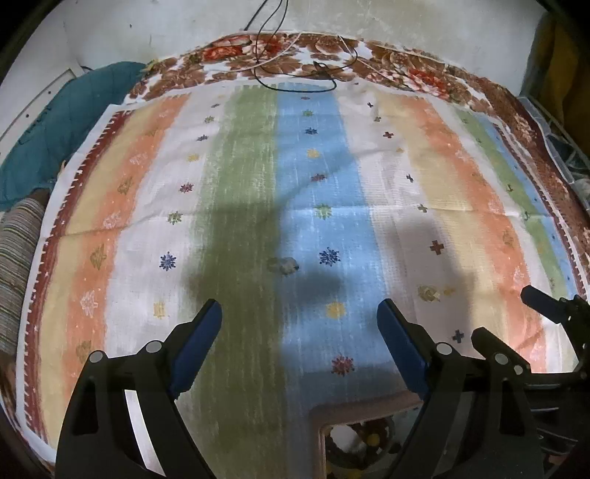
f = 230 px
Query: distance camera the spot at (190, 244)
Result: Depth: 24.5 centimeters.
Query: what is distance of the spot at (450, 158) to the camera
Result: Around 34.8 centimeters.
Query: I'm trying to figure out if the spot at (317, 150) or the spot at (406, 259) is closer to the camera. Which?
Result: the spot at (406, 259)
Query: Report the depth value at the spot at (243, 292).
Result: Roughly 22.3 centimeters from the viewpoint.
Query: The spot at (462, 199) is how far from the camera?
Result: Around 29.6 centimeters.
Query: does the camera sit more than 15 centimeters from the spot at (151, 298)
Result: Yes
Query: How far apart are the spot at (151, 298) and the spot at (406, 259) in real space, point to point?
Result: I'd say 29.6 centimeters.
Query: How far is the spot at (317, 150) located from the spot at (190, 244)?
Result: approx 22.8 centimeters
